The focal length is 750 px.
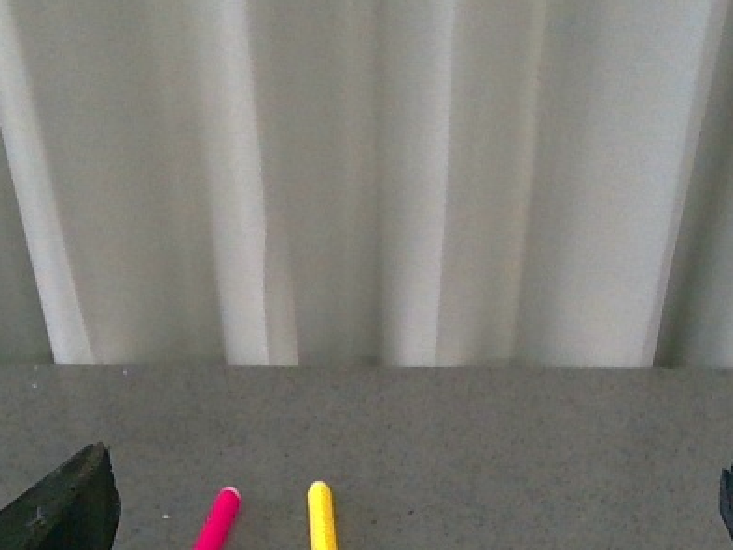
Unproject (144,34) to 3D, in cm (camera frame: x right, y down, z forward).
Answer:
(-16.5, -17.8, 55.3)

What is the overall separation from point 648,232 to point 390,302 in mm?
217

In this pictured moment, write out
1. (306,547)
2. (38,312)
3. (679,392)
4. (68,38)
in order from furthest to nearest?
(38,312) > (679,392) > (68,38) > (306,547)

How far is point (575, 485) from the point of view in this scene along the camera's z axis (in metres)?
0.515

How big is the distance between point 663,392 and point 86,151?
0.502 meters

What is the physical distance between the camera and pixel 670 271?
0.621 metres

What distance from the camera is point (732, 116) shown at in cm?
57.9

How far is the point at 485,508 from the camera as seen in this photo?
493 mm

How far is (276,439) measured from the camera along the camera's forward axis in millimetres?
562

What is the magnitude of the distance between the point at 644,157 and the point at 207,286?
37.2 centimetres

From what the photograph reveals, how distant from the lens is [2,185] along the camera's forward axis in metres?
0.613

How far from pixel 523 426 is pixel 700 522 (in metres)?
0.143

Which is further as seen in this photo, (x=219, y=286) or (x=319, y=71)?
(x=219, y=286)

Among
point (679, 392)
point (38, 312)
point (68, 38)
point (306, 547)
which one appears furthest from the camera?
point (38, 312)

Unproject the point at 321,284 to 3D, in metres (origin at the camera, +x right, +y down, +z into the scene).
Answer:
(-0.039, 0.009, 0.646)

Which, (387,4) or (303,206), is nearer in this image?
(387,4)

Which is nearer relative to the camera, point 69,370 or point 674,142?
point 674,142

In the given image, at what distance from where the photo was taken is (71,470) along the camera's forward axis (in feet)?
0.293

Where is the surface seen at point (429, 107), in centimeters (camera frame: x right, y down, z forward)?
(4.6, -12.3, 55.3)

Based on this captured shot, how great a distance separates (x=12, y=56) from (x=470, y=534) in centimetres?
44.7

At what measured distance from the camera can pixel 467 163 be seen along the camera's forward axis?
575mm

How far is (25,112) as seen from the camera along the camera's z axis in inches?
20.86

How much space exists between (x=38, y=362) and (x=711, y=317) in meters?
0.617
